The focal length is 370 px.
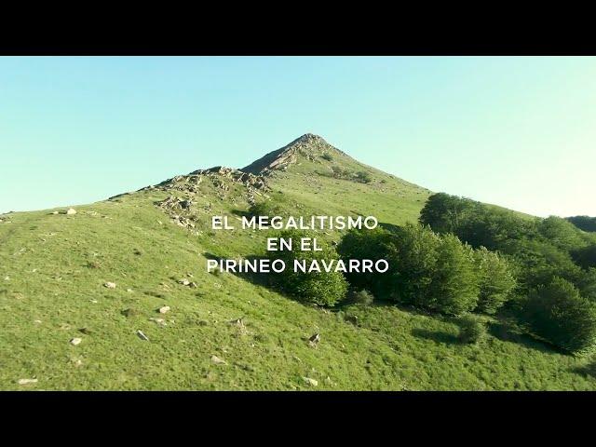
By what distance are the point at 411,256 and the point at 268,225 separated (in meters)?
30.1

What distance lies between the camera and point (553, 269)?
205 feet

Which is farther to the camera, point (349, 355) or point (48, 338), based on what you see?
point (349, 355)

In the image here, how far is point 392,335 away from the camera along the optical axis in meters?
44.2

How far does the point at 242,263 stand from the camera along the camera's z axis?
54.7m

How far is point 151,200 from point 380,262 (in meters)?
40.4

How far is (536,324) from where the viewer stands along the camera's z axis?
1970 inches

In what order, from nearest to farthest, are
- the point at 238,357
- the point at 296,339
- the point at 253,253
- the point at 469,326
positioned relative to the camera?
the point at 238,357
the point at 296,339
the point at 469,326
the point at 253,253

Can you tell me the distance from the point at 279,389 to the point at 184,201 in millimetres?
47374

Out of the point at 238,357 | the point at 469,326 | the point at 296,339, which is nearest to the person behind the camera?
the point at 238,357

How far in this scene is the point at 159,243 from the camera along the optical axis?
48.1 meters

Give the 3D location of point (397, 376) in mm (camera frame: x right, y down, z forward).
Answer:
(9928, 15335, 36969)

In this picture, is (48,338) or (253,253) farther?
(253,253)

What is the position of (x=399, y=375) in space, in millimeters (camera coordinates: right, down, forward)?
(10277, 15345, 37219)

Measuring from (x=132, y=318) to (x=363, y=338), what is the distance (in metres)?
25.0

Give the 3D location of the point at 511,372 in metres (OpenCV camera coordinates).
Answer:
(23.80, 16.64, 41.12)

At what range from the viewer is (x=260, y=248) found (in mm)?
62031

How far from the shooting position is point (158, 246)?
47000 millimetres

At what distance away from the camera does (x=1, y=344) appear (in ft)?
72.6

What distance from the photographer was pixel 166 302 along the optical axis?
1344 inches

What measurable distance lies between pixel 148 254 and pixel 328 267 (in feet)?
76.2

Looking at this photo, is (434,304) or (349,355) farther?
(434,304)

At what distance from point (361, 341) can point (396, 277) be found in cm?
1458
